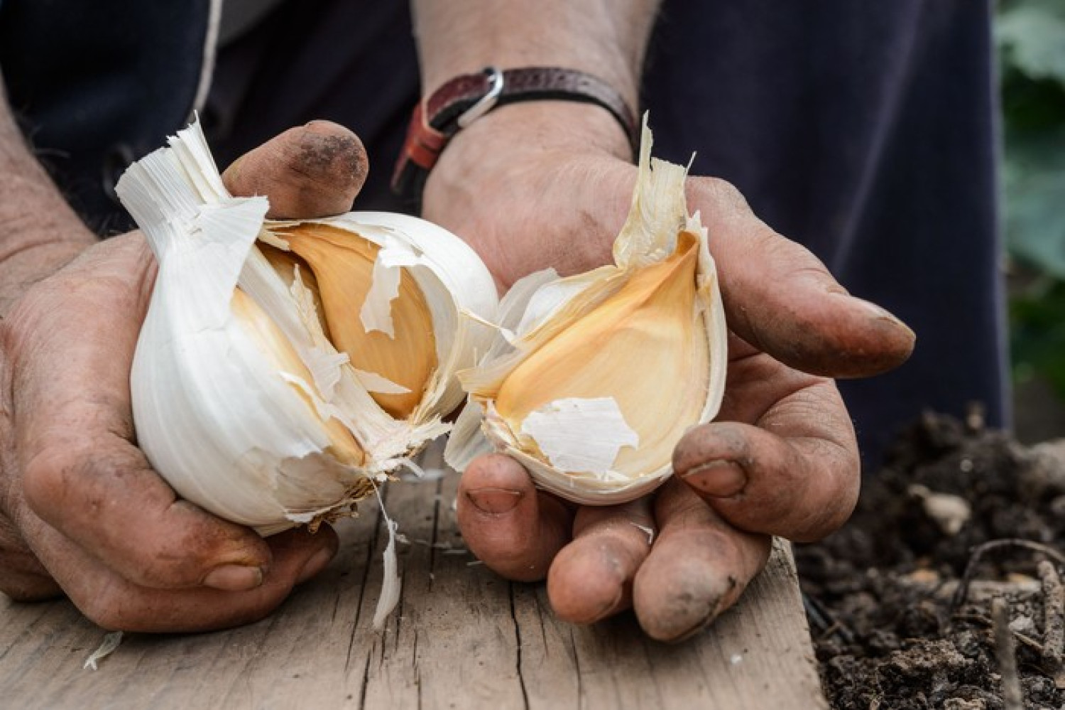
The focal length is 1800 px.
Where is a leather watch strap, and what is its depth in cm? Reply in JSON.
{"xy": [481, 101], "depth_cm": 55.1}
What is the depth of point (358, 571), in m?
0.418
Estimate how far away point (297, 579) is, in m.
0.398
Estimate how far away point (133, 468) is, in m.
0.368
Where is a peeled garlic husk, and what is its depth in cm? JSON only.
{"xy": [292, 345], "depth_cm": 39.6}
